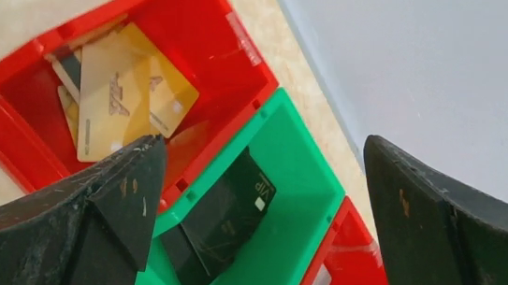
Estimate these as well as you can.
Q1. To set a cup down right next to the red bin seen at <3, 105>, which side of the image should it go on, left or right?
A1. Left

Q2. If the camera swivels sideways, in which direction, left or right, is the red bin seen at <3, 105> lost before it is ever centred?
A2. Right

